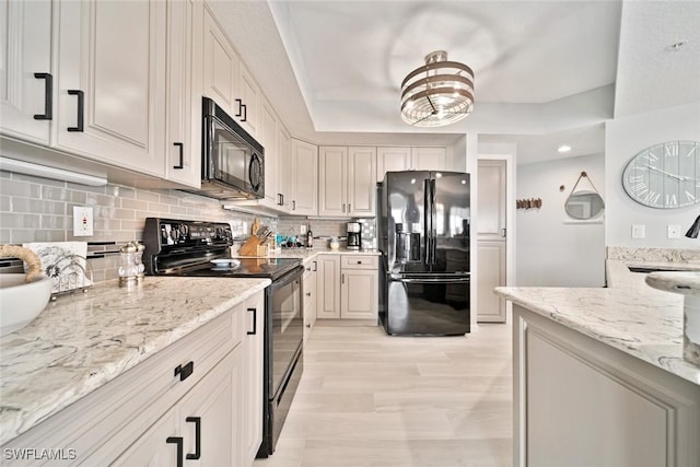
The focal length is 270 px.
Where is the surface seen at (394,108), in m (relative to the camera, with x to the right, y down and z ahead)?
(0.50, -1.39, 3.00)

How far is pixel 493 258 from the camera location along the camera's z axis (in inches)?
134

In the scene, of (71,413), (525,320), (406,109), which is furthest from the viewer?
(406,109)

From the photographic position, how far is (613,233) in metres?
2.51

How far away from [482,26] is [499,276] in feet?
8.80

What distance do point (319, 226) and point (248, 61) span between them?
2245 mm

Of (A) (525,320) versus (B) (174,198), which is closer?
(A) (525,320)

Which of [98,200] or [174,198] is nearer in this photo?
[98,200]

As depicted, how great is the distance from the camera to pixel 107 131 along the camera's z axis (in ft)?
2.73

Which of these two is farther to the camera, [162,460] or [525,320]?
[525,320]

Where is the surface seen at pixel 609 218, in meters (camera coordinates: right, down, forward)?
(2.44, -0.14, 2.53)

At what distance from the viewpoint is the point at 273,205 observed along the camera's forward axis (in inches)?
101

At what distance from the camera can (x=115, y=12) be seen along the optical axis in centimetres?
85

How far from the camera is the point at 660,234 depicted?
2.40m

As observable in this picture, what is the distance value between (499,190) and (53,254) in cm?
383

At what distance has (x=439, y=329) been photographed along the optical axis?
289 cm

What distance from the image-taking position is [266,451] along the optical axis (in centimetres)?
134

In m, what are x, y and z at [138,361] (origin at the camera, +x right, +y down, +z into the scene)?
(-0.39, 0.24, 0.50)

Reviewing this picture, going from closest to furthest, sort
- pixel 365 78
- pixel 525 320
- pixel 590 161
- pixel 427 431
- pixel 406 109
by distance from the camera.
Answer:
pixel 525 320
pixel 427 431
pixel 406 109
pixel 365 78
pixel 590 161

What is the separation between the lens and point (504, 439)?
1.47 m

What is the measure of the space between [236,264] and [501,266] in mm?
3175

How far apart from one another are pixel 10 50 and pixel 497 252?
3.90 m

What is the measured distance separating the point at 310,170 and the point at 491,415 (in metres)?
2.98
